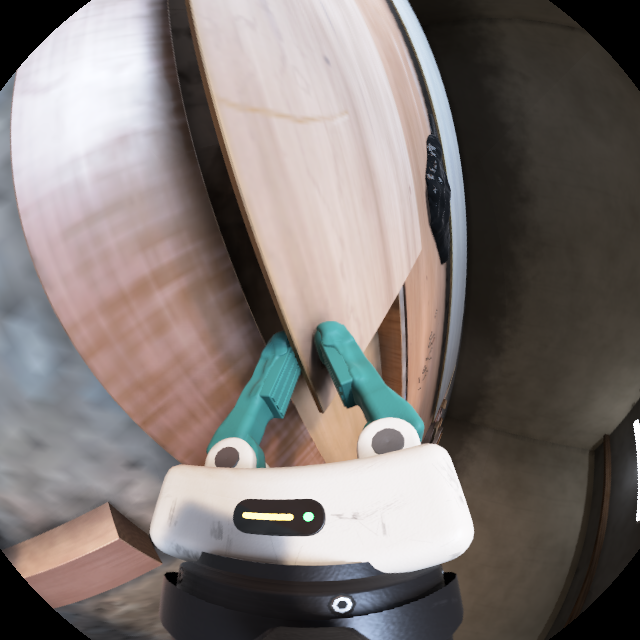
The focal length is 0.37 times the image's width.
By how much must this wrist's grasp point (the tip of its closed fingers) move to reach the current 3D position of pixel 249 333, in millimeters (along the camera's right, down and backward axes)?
(-33, -5, -1)

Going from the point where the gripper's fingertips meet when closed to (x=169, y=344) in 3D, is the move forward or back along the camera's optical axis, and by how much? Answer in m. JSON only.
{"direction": "back", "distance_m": 0.033}

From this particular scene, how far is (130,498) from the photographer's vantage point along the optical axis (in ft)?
0.413

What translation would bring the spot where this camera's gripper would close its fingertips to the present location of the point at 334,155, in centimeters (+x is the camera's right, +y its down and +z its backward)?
(1.3, -10.4, 1.2)

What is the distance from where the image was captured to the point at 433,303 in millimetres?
425

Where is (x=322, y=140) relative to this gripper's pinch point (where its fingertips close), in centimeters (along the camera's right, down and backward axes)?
(0.6, -10.7, 2.2)

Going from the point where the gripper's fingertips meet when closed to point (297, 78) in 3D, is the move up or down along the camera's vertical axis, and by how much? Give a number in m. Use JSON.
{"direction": "up", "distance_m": 0.136}

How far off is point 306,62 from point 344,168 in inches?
2.94

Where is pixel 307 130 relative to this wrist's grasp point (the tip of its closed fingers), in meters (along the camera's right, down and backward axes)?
(-0.001, -0.105, 0.032)

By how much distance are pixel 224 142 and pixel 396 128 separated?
9.55 inches

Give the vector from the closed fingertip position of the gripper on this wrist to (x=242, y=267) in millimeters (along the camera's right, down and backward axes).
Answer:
(-48, -48, -32)

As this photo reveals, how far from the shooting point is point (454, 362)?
881mm

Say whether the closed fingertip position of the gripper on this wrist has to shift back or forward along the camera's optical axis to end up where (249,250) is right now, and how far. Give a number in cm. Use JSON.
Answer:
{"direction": "forward", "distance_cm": 3.3}

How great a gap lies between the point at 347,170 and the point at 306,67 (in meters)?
0.072

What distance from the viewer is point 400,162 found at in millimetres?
209

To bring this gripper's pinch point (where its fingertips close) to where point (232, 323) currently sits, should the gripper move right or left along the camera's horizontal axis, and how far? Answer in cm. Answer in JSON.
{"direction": "left", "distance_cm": 3.9}

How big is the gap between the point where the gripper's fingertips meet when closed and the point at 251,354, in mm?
34

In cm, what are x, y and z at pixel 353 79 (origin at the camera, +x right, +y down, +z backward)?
(2.7, -19.0, -11.7)

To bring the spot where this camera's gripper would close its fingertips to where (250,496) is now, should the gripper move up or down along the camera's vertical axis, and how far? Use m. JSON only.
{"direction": "down", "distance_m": 0.025}

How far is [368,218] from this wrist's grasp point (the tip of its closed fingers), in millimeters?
96
